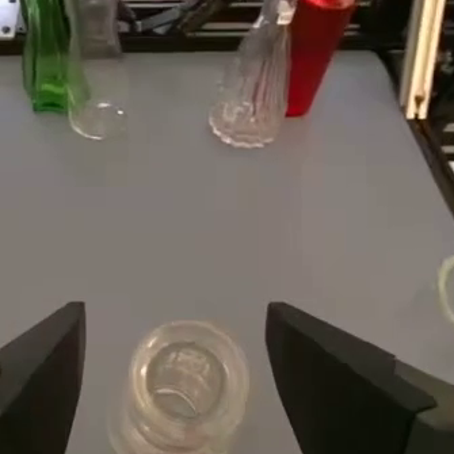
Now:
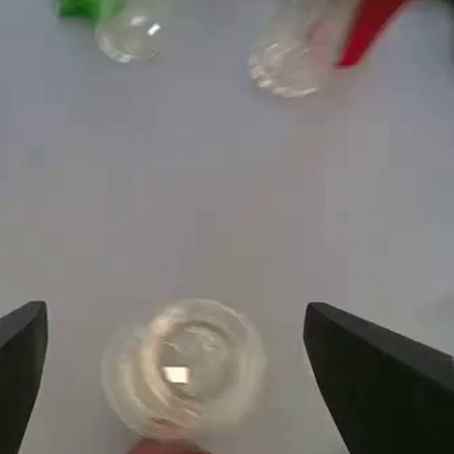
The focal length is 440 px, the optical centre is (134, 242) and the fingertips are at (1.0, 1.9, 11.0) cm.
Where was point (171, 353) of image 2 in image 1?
[163, 380]
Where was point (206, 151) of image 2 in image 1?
[184, 205]
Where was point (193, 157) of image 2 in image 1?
[172, 213]
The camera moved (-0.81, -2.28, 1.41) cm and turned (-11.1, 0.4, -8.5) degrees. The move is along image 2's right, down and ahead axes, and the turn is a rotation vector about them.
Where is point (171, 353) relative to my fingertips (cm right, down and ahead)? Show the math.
In image 1: (163, 380)
Lens distortion: small
Corrected for the turn = (163, 380) rotated by (11.1, -0.4, 8.5) degrees = (145, 293)
Shift in y = 293 - 353 = -60 px
Pixels from centre = 293 - 242 = 51 px
Depth = (focal length * move down - pixels from centre * move ahead) / shift = (440 * (-2.28) - 51 * 1.41) / (-60) = (-1003.2 - 71.91) / (-60) = -1075.11 / (-60) = 17.9 cm
Right of the camera = (x - centre x) * depth / focal length = (171 - 134) * 17.9 / 440 = 1.5 cm
Down from the camera = (y - centre y) * depth / focal length = (353 - 242) * 17.9 / 440 = 4.5 cm
From the fingertips = (right, down, depth) - fingertips = (1.5, 4.5, 17.9) - (1.0, 1.9, 11.0) = (0.5, 2.6, 6.9) cm
Between the fingers? no
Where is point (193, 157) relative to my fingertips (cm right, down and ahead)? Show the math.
In image 1: (172, 213)
Lens distortion: small
Corrected for the turn = (172, 213) rotated by (11.1, -0.4, 8.5) degrees = (180, 132)
Shift in y = 132 - 157 = -25 px
Pixels from centre = 132 - 242 = -110 px
Depth = (focal length * move down - pixels from centre * move ahead) / shift = (440 * (-2.28) - (-110) * 1.41) / (-25) = (-1003.2 - (-155.1)) / (-25) = -848.1 / (-25) = 33.9 cm
Right of the camera = (x - centre x) * depth / focal length = (193 - 134) * 33.9 / 440 = 4.5 cm
Down from the camera = (y - centre y) * depth / focal length = (157 - 242) * 33.9 / 440 = -6.5 cm
From the fingertips = (right, down, depth) - fingertips = (4.5, -6.5, 33.9) - (1.0, 1.9, 11.0) = (3.5, -8.4, 22.9) cm
Between the fingers? no
